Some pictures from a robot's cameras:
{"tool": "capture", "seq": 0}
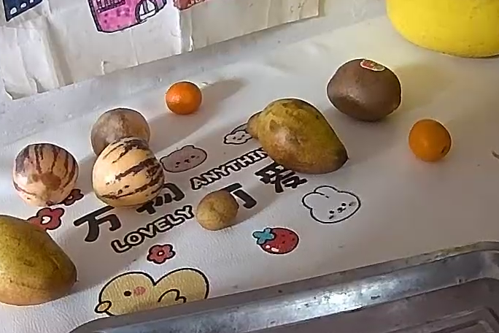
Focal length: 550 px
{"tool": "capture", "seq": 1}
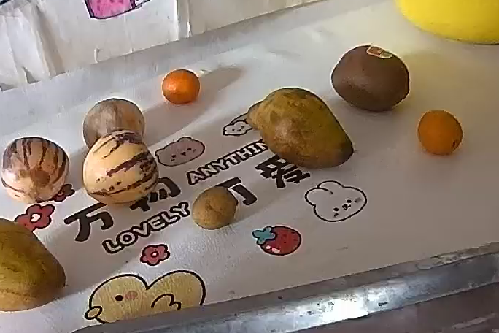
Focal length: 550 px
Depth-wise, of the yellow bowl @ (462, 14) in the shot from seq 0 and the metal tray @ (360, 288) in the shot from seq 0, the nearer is the metal tray.
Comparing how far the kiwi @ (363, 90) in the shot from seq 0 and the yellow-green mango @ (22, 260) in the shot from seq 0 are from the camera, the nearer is the yellow-green mango.
